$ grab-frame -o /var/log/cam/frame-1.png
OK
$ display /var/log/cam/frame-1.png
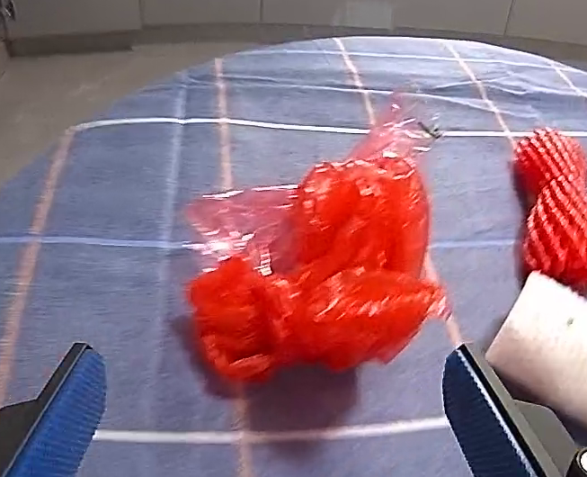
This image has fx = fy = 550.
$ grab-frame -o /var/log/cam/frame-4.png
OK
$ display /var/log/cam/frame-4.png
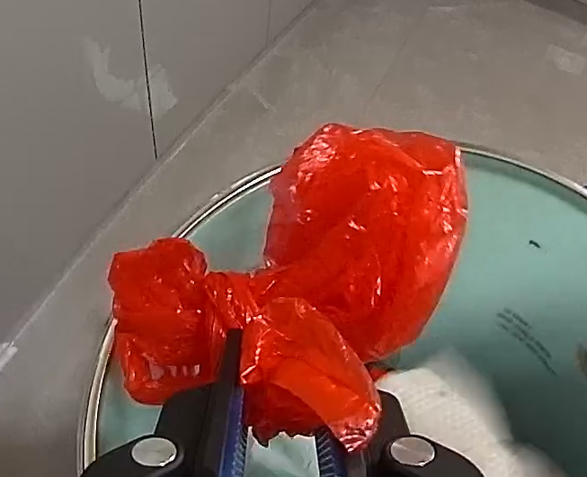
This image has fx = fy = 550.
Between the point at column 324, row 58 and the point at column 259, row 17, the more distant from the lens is the point at column 324, row 58.
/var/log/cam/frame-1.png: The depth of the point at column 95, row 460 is 6.6 in.
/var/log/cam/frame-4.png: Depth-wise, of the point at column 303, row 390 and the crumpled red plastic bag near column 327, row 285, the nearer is the point at column 303, row 390.
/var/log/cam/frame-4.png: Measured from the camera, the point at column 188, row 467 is 3.1 in away.
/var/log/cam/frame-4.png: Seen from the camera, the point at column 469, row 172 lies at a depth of 8.7 in.
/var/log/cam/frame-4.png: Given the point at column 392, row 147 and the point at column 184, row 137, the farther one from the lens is the point at column 184, row 137.
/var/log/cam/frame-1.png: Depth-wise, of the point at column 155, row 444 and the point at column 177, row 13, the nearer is the point at column 155, row 444.
